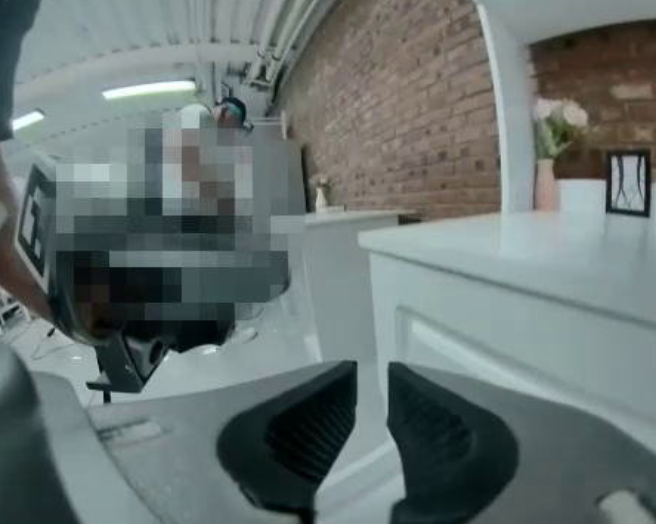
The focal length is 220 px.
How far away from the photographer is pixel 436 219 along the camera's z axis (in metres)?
0.95

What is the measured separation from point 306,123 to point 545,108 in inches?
91.10

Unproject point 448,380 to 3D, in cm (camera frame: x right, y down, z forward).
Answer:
(4.8, 5.1, 8.0)

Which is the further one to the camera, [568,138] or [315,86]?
[315,86]

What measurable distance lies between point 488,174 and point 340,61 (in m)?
1.54

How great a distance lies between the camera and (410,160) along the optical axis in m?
1.03

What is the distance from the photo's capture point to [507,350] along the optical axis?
124 millimetres

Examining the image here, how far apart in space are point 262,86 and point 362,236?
12.128 ft

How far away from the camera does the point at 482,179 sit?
691 millimetres

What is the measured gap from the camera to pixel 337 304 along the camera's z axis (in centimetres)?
92.3

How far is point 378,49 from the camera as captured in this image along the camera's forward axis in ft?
3.27

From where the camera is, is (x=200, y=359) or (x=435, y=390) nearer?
(x=435, y=390)

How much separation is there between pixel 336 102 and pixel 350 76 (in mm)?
274

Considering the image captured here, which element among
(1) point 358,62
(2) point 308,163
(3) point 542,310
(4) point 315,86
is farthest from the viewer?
(2) point 308,163

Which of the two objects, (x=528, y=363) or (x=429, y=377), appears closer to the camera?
(x=429, y=377)

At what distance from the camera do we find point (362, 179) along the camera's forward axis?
145.6cm

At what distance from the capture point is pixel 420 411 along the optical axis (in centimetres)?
7.5

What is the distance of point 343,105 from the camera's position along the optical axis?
1.48 metres

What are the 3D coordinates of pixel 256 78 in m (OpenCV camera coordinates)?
(-1.093, -2.488, 2.556)

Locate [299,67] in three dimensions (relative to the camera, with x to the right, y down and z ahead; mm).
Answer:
(-437, -2295, 2160)

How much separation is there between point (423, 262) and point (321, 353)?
86.4cm

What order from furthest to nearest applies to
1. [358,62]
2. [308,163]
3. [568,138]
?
[308,163]
[358,62]
[568,138]

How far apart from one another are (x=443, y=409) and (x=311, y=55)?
2.85 meters
